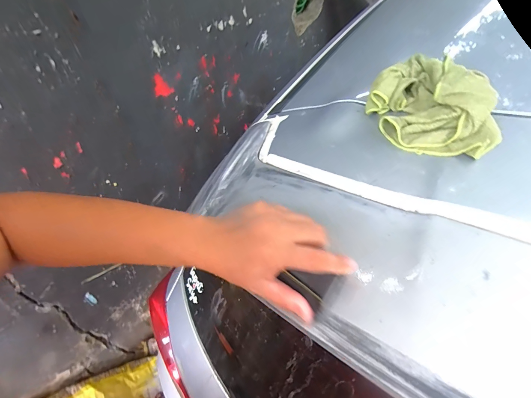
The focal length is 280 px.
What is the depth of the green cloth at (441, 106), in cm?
37.2
